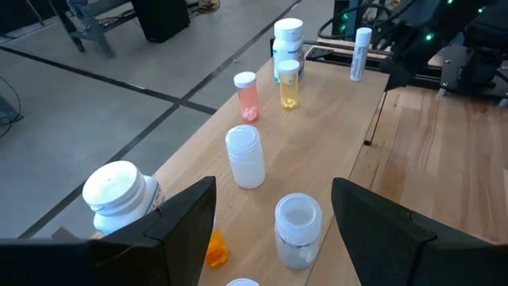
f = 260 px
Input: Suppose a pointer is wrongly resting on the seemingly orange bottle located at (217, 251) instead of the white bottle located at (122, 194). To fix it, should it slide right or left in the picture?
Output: left
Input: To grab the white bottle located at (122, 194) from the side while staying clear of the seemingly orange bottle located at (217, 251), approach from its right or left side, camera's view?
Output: left
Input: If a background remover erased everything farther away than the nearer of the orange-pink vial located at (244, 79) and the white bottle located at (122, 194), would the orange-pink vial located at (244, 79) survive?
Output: no
